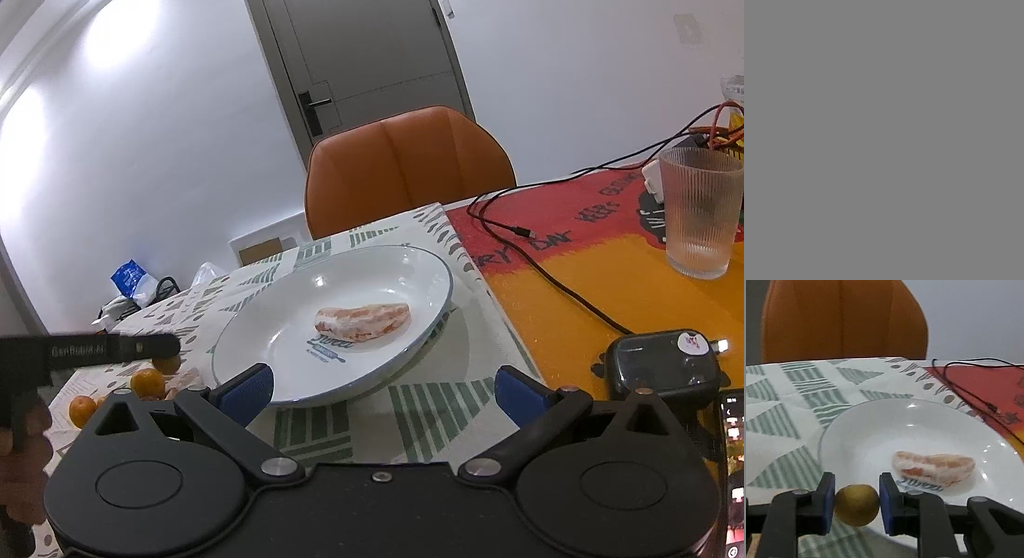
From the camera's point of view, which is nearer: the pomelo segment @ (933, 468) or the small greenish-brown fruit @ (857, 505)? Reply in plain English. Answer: The small greenish-brown fruit sits closer.
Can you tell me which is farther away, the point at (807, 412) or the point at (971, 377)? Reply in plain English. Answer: My answer is the point at (971, 377).
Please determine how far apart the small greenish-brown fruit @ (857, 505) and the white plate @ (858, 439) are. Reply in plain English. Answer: It's about 17.4 cm.
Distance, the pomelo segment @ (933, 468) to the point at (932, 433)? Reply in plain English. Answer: They're about 6.9 cm apart.
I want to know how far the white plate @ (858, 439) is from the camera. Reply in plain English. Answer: It's 29.7 cm away.
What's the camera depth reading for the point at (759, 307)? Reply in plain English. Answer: The point at (759, 307) sits about 141.8 cm away.
